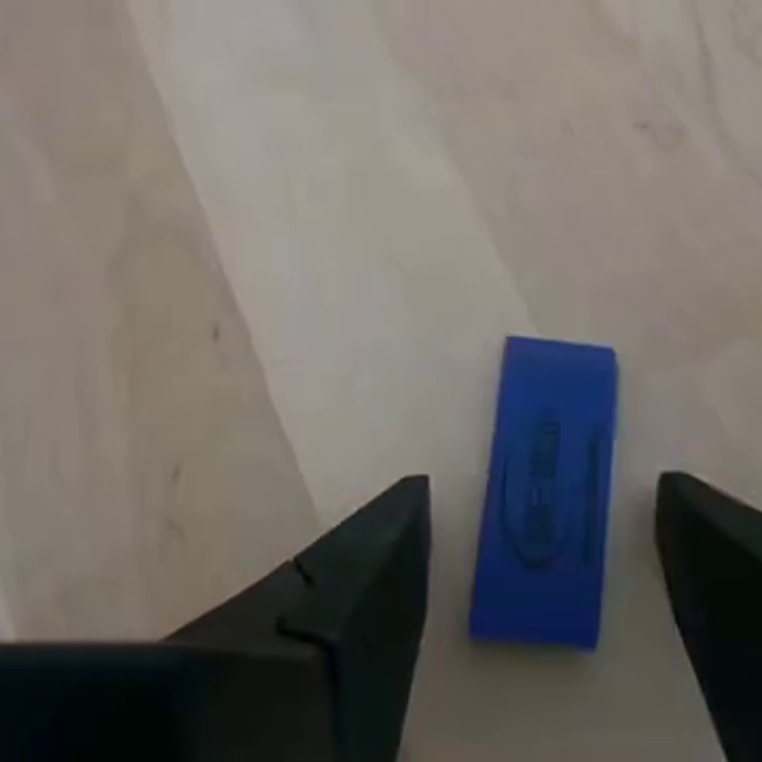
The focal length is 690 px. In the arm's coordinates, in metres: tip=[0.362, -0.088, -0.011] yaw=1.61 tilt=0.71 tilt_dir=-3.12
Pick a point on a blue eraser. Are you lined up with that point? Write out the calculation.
Blue eraser: pixel (549, 487)
Going straight down, the gripper lands at: (541, 501)
Offset right in the image ≈ 0.001 m
Offset up in the image ≈ 0.002 m
Image right, in the arm's axes = (cos(yaw), sin(yaw)) = (cos(1.61), sin(1.61)) = (-0.039, 0.999)
Image up, in the arm's axes = (-sin(yaw), cos(yaw)) = (-0.999, -0.039)
Move = offset right · image right + offset up · image up = 0.001 · (-0.039, 0.999) + 0.002 · (-0.999, -0.039) = (-0.002, 0.001) m
Goal = tip + move = (0.362, -0.088) + (-0.002, 0.001) = (0.360, -0.087) m
Length of the move = √((-0.002)² + 0.001²) = 0.002 m
Lined up (within 0.02 m)? 0.002 < 0.02, so yes
